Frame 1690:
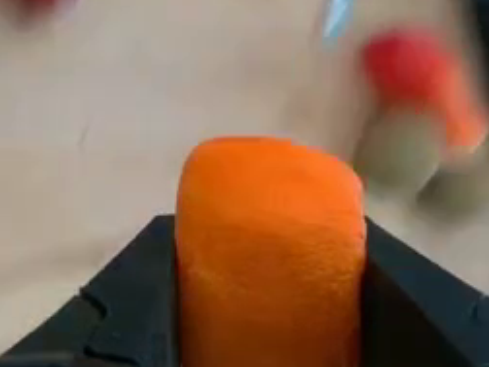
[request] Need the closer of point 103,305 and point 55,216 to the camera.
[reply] point 103,305
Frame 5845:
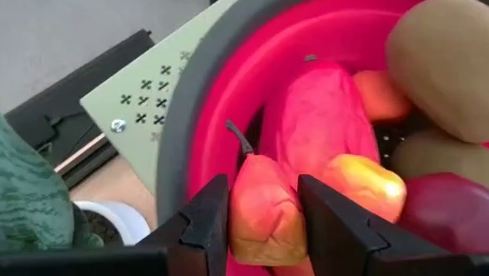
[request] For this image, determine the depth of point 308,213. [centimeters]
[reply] 9
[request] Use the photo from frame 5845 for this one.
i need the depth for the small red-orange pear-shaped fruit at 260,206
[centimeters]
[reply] 9
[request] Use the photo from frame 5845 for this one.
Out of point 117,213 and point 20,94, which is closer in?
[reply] point 117,213
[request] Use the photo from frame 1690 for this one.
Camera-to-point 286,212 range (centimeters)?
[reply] 9
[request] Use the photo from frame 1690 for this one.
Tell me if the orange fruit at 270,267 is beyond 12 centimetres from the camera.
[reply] No.
